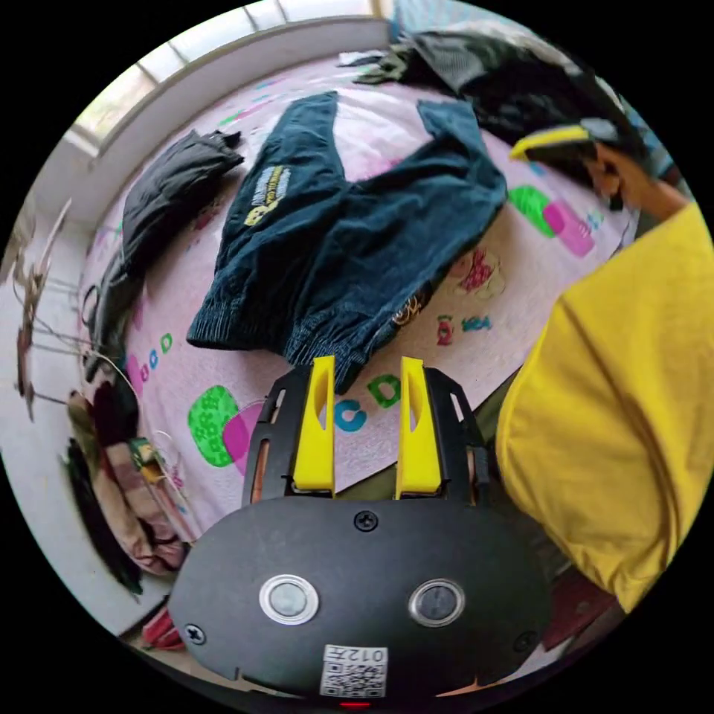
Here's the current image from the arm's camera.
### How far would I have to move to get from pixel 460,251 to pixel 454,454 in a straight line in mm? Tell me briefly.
Looks like 264mm.

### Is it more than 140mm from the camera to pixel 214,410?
yep

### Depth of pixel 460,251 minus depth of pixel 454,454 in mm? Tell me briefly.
Roughly 164mm farther from the camera.

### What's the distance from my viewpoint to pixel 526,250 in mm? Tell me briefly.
243mm.

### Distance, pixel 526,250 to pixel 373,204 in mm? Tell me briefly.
approx 256mm

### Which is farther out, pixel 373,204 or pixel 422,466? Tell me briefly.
Pixel 373,204.

